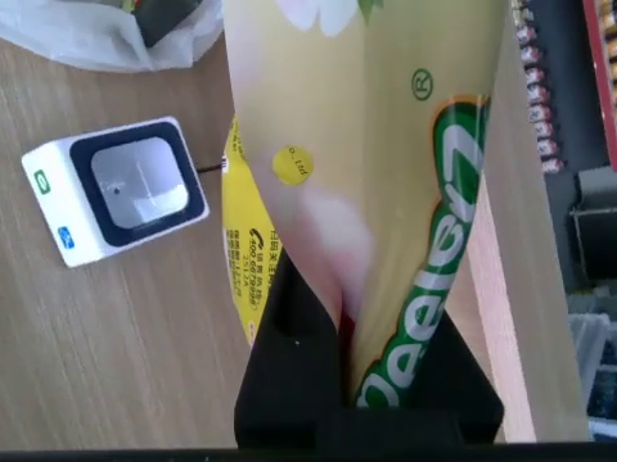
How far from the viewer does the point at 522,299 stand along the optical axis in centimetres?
37.6

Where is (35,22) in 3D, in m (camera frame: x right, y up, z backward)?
(-0.187, 0.143, -0.279)

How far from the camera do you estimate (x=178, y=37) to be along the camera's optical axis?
374 mm

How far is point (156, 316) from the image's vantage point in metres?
0.395

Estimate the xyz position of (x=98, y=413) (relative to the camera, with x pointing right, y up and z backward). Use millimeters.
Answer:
(-180, -157, -353)

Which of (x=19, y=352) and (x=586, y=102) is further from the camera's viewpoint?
(x=586, y=102)

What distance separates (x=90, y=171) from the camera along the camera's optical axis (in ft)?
1.002

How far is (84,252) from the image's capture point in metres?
0.310

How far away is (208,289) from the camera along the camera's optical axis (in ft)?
1.438

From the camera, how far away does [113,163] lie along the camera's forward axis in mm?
316

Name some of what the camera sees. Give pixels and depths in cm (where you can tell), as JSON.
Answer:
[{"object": "scanner", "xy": [121, 190], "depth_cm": 32.0}, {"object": "pouch", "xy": [365, 153]}, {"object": "bag", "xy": [70, 31], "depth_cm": 30.1}]

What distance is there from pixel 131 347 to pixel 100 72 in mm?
250

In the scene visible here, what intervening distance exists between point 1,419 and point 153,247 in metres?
0.175

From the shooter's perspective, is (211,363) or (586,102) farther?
(586,102)

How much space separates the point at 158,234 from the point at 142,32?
0.179 meters

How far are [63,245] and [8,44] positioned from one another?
165 mm

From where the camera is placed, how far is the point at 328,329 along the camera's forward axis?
0.079 m

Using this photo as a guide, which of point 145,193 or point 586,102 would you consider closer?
point 145,193
